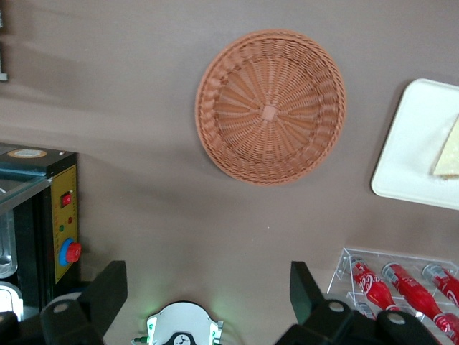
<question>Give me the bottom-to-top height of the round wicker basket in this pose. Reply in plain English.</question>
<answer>As it sits, the round wicker basket is 0.056 m tall.</answer>
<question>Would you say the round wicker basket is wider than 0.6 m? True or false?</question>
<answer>false</answer>
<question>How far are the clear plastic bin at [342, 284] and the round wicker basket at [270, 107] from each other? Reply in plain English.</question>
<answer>The actual distance between the clear plastic bin at [342, 284] and the round wicker basket at [270, 107] is close to 0.498 m.</answer>
